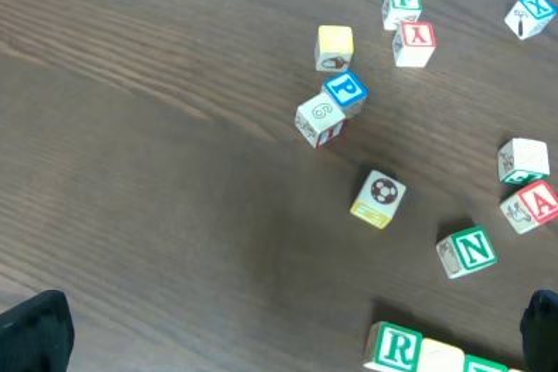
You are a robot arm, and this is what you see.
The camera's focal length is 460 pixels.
Question: Quick check: fingertips to the pale wooden cube seen at (380, 197), along the approach axis, how far?
Answer: About 233 millimetres.

Question: Quick check: fingertips to the pale block seen at (336, 36), along the approach axis, how far?
Answer: About 354 millimetres.

Question: Quick check: fingertips to the plain-sided block seen at (521, 154), along the approach axis, how far?
Answer: About 274 millimetres.

Question: Which direction and how far sideways to align the fingertips with the pale wooden cube seen at (380, 197)?
Answer: Right 67 millimetres.

